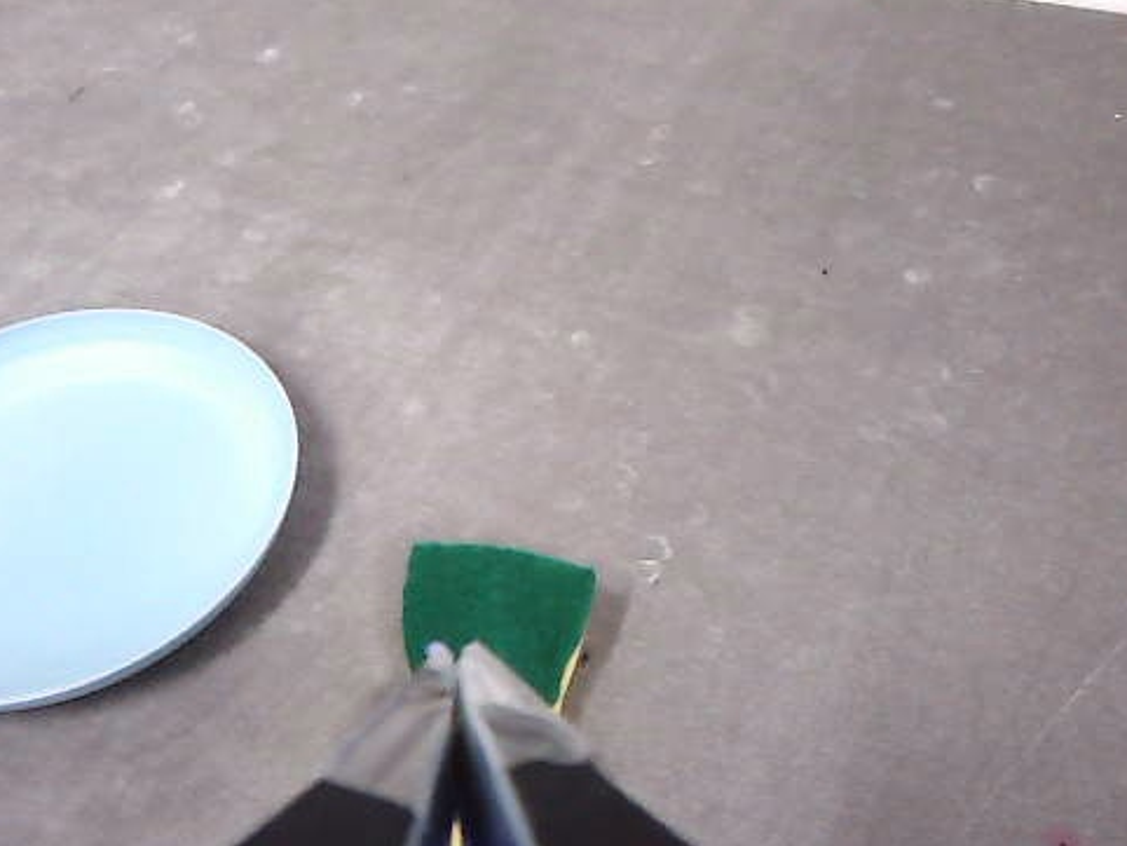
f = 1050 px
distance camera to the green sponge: 0.357 m.
